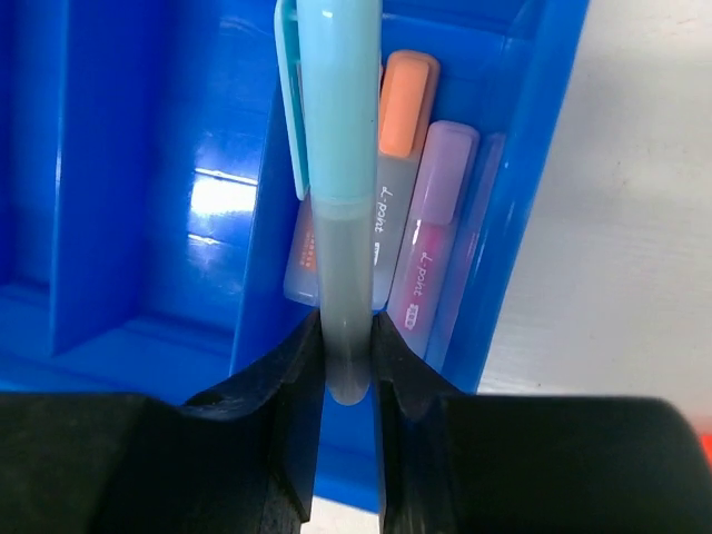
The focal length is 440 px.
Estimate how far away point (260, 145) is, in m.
0.216
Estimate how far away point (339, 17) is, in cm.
7.4
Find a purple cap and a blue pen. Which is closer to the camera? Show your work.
Purple cap: at (451, 144), depth: about 18.9 cm
Blue pen: at (329, 41), depth: about 7.7 cm
Comparison: 7.7 < 18.9
Closer: blue pen
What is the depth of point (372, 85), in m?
0.084
